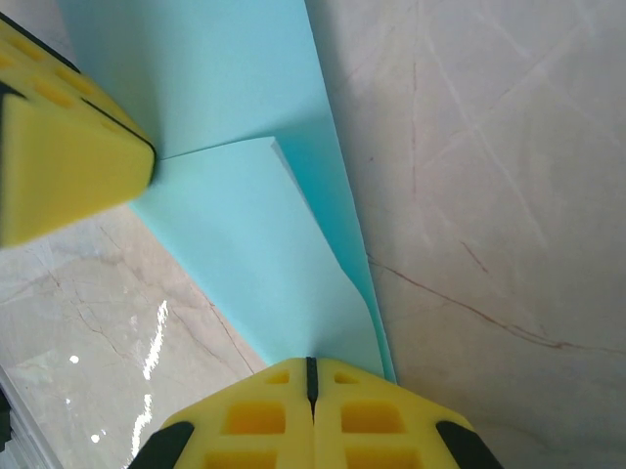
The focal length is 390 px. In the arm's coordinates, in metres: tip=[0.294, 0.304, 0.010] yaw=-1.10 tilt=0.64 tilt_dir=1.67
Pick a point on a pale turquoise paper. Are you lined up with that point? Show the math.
Pale turquoise paper: pixel (209, 73)
Where the gripper would land if it went straight down: (319, 376)
Offset right in the image ~ -0.030 m
Offset up in the image ~ 0.073 m
Image right, in the arm's axes = (cos(yaw), sin(yaw)) = (cos(-1.10), sin(-1.10)) = (0.454, -0.891)
Image up, in the arm's axes = (-sin(yaw), cos(yaw)) = (0.891, 0.454)
Move = offset right * image right + offset up * image up = -0.030 * (0.454, -0.891) + 0.073 * (0.891, 0.454) = (0.051, 0.060) m
New position = tip + move = (0.294, 0.304) + (0.051, 0.060) = (0.345, 0.364) m
Length of the move = sqrt(0.051**2 + 0.060**2) = 0.079 m
Lined up (within 0.02 m)? 0.079 >= 0.02, so no
